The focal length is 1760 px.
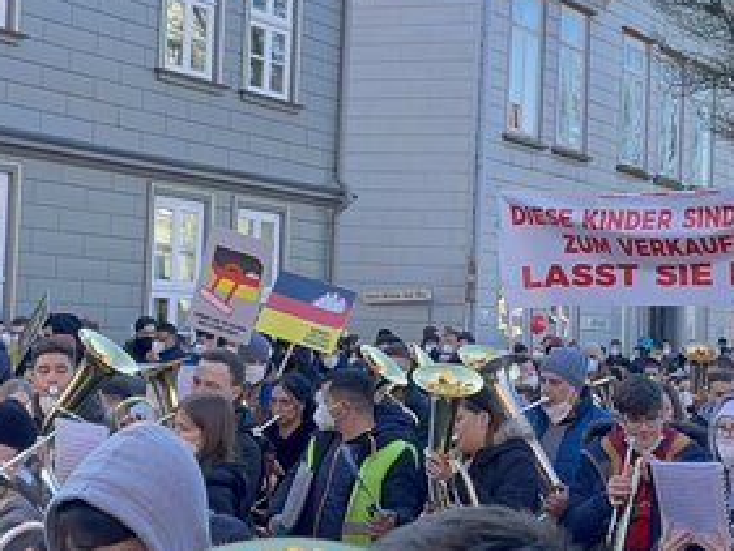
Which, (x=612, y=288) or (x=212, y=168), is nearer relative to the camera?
(x=612, y=288)

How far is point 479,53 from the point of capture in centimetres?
2811

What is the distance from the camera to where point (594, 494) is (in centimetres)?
802

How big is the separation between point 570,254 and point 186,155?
10528 millimetres

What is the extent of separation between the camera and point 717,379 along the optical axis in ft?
43.1

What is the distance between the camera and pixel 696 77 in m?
33.5

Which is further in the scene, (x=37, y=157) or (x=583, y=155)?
(x=583, y=155)

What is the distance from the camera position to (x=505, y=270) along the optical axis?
13.0 m

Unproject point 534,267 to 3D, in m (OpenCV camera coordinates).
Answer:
(1.23, -0.06, 12.86)

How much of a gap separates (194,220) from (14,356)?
8456 millimetres

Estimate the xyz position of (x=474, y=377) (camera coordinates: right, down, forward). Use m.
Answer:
(0.54, 0.52, 8.88)

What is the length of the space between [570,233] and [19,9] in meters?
9.21

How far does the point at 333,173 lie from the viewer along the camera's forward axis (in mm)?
25622

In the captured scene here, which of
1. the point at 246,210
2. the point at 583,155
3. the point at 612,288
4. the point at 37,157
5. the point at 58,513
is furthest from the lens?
the point at 583,155

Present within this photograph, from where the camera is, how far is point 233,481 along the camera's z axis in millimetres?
7531

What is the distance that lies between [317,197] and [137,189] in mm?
4095

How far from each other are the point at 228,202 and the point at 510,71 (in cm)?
780

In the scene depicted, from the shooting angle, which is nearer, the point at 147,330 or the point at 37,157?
the point at 147,330

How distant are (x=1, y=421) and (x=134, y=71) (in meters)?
14.5

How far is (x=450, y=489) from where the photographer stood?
27.4ft

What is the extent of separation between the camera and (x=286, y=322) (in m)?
13.8

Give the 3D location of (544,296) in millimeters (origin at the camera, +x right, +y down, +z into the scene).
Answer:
(1298, 152, 12780)

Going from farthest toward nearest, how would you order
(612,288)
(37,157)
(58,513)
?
(37,157)
(612,288)
(58,513)
